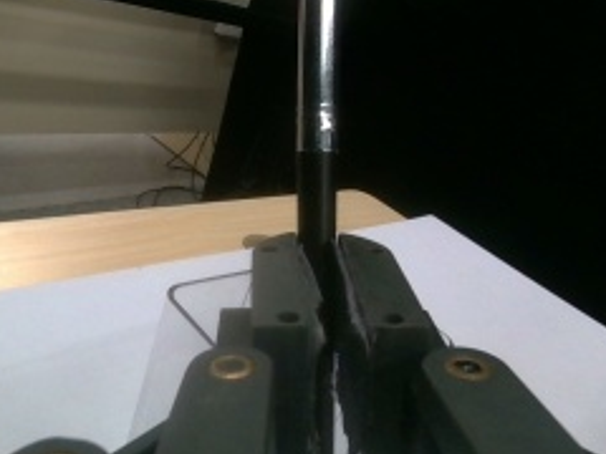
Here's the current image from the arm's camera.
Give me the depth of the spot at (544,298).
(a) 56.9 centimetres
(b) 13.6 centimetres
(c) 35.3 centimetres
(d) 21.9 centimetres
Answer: a
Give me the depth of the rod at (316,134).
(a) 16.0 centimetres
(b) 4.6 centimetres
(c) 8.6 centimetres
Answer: c
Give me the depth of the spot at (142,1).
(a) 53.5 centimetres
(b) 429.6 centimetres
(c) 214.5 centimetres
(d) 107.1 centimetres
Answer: d
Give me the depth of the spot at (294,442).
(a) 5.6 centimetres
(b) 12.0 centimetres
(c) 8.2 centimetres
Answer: c
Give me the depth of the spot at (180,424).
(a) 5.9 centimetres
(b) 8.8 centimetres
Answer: a
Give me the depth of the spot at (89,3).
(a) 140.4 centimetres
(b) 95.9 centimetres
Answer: a
